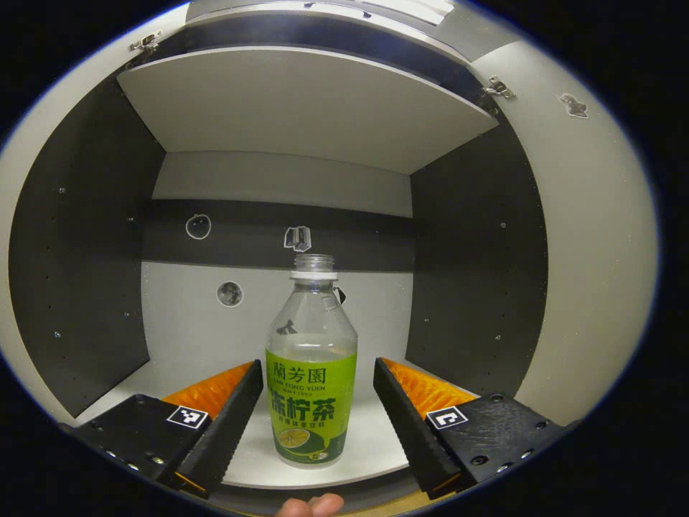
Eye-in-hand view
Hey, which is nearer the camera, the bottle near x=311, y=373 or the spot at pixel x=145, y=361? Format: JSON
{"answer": "bottle near x=311, y=373"}

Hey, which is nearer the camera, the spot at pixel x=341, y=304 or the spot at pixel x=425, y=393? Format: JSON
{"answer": "spot at pixel x=425, y=393"}

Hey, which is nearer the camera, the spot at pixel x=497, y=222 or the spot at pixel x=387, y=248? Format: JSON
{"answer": "spot at pixel x=497, y=222"}

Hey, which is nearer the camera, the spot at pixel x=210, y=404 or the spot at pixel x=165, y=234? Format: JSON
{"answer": "spot at pixel x=210, y=404"}

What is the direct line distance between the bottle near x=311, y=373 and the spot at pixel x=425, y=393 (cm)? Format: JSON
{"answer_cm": 6.4}

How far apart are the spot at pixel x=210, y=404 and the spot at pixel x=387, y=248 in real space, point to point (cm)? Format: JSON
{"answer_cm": 34.7}

